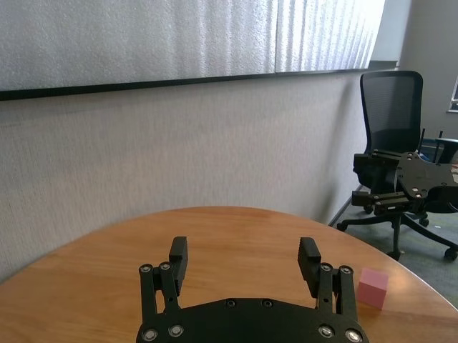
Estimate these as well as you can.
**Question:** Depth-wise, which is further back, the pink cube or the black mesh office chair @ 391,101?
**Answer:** the black mesh office chair

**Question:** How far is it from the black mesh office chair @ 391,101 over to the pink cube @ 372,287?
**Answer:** 60.0 inches

